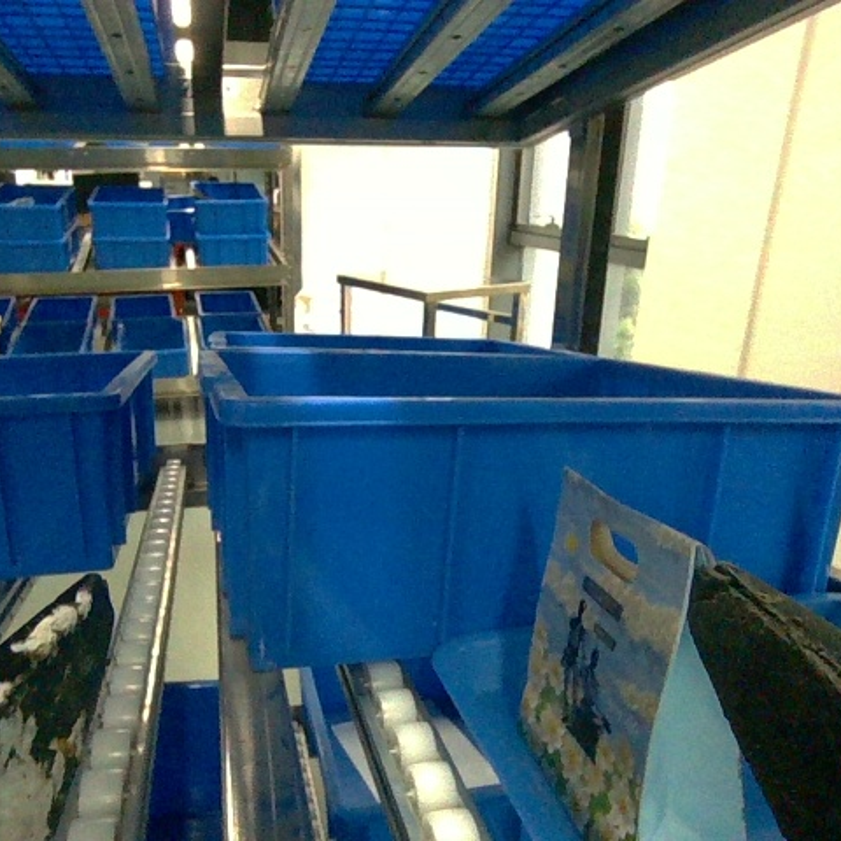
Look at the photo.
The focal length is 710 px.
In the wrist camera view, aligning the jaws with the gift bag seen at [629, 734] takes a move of 0.11 metres to the right and 0.18 metres down.
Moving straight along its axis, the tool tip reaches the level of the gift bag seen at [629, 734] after 0.11 metres.
